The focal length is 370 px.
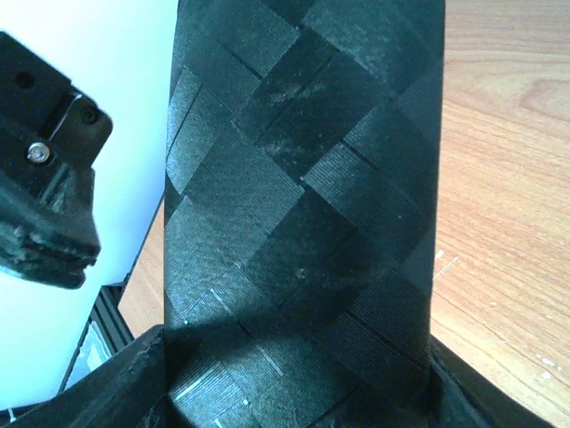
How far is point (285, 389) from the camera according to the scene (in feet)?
0.217

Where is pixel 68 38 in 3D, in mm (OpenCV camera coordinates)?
(-294, -237, 487)

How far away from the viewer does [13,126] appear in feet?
0.399

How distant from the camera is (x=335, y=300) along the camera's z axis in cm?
6.5

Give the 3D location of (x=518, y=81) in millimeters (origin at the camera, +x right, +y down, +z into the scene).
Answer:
(184, -104, 286)

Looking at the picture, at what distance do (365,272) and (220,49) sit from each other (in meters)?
0.051

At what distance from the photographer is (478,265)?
0.282 meters

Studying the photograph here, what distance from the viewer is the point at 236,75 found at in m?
0.070

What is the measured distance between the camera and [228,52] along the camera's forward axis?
0.071 metres

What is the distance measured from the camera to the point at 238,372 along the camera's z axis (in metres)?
0.070

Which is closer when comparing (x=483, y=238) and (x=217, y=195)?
(x=217, y=195)

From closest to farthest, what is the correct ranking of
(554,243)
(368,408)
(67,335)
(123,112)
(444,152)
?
(368,408), (554,243), (444,152), (123,112), (67,335)

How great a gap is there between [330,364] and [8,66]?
15.2 cm

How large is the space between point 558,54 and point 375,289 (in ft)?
1.016

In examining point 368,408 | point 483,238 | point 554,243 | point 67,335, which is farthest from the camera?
point 67,335

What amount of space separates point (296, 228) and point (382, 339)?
0.025m

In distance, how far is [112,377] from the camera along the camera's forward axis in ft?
0.205

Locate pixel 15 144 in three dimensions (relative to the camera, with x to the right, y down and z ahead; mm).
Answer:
(-91, -23, 120)

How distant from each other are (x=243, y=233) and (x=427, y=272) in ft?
0.114

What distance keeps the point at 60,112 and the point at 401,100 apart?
0.448 ft

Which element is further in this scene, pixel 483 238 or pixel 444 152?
pixel 444 152

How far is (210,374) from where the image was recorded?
2.89 inches

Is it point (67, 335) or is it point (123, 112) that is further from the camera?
point (67, 335)
